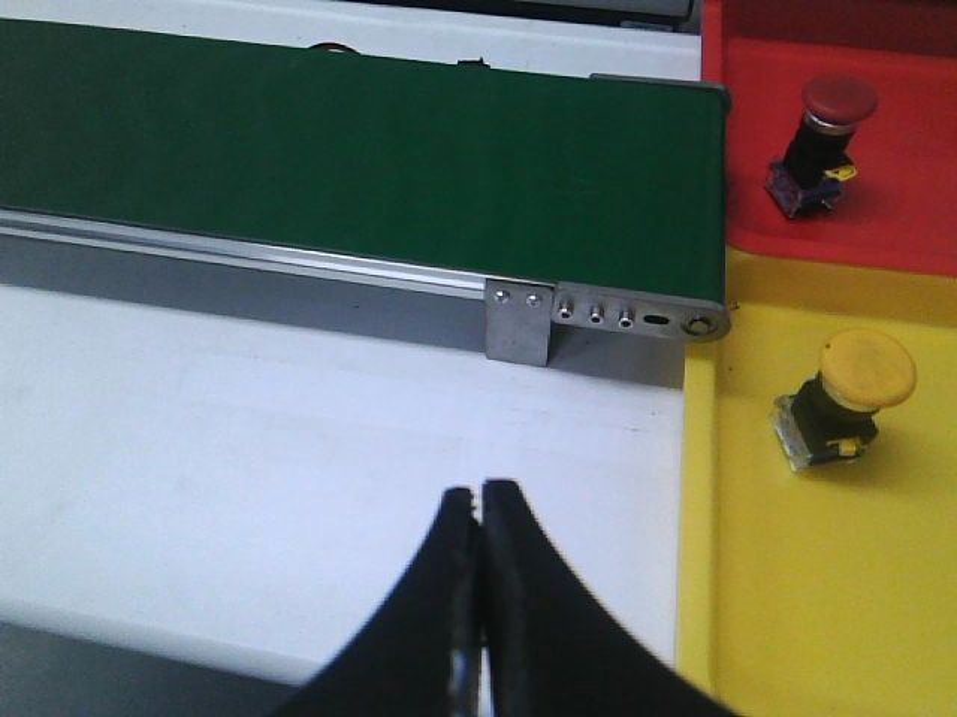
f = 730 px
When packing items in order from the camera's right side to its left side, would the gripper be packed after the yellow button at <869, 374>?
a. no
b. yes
b
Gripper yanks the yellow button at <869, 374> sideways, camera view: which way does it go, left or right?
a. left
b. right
a
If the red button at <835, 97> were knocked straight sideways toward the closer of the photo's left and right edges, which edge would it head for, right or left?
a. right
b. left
a
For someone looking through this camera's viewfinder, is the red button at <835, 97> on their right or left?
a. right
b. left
a
